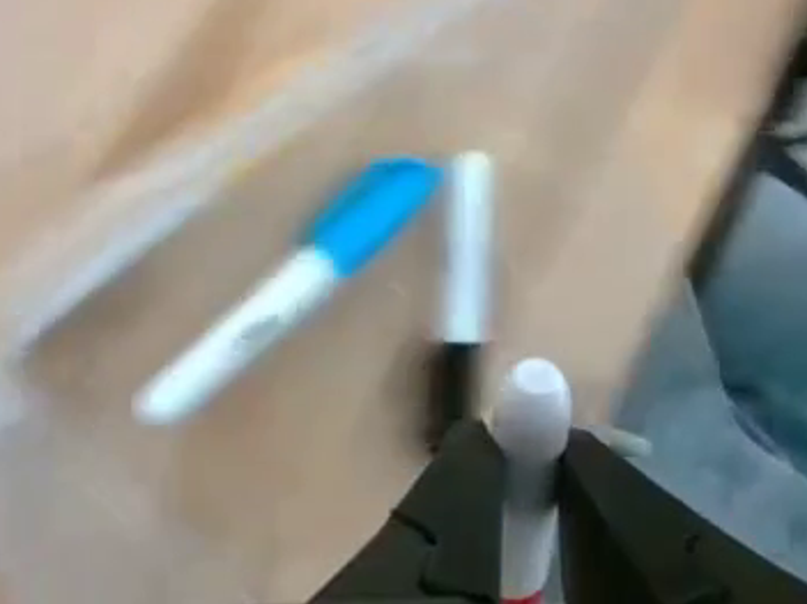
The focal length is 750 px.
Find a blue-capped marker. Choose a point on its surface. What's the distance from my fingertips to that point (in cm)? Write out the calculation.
Where the fingertips would meet: at (537, 460), depth ≈ 11.0 cm
Blue-capped marker: at (382, 198), depth ≈ 17.5 cm
Forward = object depth − fingertip depth = 17.5 − 11.0 = 6.5 cm
Right of the fingertips ≈ -3.0 cm
Down from the fingertips ≈ -5.0 cm
Distance = √(forward² + right² + down²) = √(6.5² + (-3.0)² + (-5.0)²) = 8.7 cm
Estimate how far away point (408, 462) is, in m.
0.216
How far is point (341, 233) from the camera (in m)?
0.170
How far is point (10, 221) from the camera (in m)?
0.141
